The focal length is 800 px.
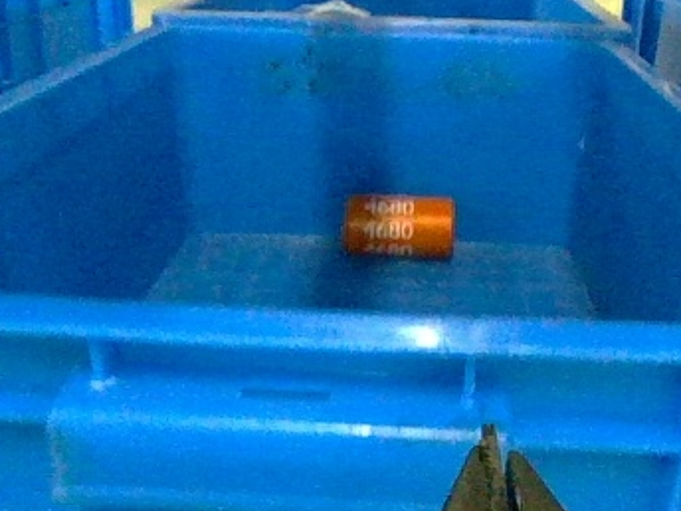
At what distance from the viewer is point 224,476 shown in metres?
0.179

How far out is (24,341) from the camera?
0.604 ft

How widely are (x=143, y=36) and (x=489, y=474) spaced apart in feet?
1.598

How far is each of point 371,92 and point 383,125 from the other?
0.026 m

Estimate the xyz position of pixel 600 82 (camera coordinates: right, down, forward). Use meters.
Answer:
(0.173, -0.115, 0.522)

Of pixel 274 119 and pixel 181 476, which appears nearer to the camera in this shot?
pixel 181 476

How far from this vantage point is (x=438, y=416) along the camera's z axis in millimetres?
172

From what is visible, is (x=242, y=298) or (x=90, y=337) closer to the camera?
(x=90, y=337)

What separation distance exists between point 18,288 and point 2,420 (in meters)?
0.184

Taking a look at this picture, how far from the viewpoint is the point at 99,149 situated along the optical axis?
45.1 cm

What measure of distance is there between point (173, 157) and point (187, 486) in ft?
1.402

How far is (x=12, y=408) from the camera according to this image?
190mm

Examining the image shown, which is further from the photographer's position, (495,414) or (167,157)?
(167,157)

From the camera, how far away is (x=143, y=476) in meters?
0.181

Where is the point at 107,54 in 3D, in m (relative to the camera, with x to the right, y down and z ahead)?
(-0.132, -0.114, 0.469)

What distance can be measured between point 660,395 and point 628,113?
1.028 feet

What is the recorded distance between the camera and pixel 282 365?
18.1 centimetres

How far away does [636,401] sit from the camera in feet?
0.574

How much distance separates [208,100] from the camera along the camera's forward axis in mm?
591

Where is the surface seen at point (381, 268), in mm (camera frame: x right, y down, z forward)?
(29, 10, 568)

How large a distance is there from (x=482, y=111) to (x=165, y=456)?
440 millimetres
